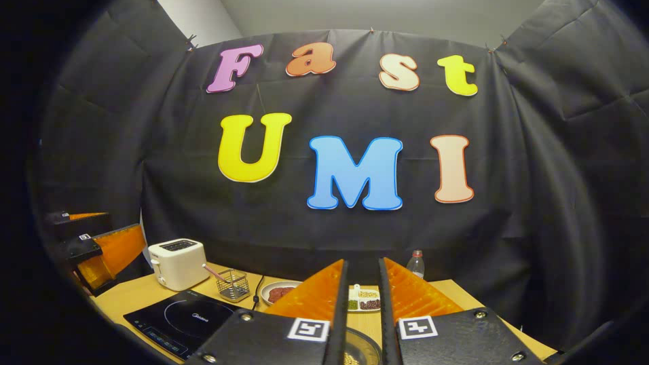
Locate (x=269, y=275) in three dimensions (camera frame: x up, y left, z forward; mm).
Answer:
(-428, 239, 810)

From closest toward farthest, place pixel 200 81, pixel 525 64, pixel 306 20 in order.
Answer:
pixel 525 64 < pixel 200 81 < pixel 306 20

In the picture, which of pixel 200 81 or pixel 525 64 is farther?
pixel 200 81

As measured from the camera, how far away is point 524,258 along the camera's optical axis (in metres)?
0.565

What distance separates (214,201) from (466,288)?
114.7cm

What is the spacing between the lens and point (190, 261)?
0.596m

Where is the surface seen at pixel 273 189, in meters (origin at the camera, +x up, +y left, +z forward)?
(-0.033, 0.201, 0.838)

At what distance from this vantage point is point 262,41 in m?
0.948

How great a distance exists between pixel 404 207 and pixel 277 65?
36.97 inches

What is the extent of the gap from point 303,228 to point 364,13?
8.096ft

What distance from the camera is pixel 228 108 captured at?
909mm

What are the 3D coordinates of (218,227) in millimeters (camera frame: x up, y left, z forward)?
(-222, 465, 854)

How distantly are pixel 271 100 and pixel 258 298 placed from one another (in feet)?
2.851

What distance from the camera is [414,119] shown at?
0.797 meters

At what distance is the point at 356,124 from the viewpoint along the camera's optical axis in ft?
2.717

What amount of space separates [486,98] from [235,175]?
3.936 feet

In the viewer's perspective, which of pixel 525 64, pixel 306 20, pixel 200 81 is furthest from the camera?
pixel 306 20

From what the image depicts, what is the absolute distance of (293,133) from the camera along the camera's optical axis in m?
0.857

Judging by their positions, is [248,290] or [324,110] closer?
[248,290]

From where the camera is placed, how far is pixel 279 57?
92.4 centimetres

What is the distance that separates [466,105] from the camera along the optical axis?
2.516ft

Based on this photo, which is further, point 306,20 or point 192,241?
point 306,20

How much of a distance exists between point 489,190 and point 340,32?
1.152 meters
